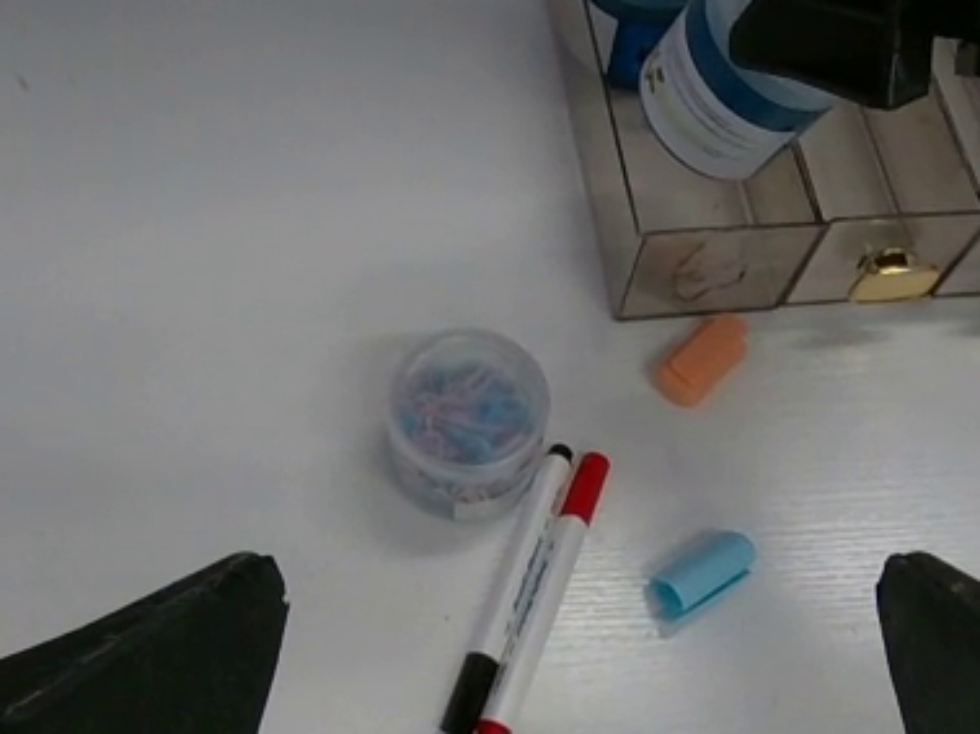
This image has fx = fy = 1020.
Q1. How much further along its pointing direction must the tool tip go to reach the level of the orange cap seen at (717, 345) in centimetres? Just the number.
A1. 23.1

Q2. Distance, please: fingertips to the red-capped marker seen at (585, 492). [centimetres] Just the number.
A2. 25.6

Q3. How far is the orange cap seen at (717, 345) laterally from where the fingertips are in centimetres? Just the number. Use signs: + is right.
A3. 4.9

